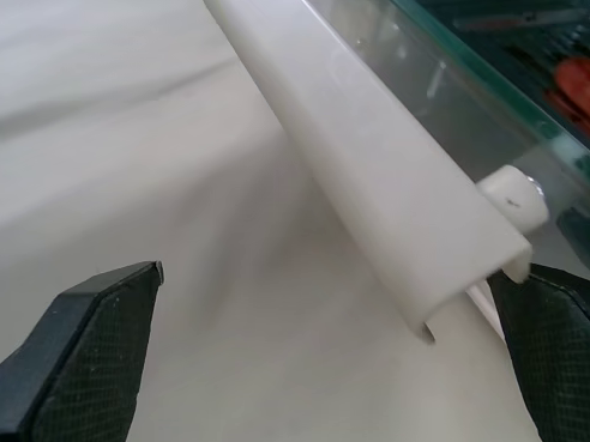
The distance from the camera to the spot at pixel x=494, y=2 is 29.9cm.
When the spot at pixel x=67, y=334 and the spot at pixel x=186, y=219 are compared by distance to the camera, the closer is the spot at pixel x=67, y=334.
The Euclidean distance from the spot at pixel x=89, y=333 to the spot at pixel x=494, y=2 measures 31.9cm.
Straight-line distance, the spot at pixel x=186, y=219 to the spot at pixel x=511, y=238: 21.0cm.
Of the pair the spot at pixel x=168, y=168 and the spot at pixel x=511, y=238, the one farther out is the spot at pixel x=168, y=168.
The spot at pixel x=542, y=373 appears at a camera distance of 7.6cm.
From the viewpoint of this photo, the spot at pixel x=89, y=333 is 6.9cm away.
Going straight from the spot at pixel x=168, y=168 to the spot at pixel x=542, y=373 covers 24.3cm.
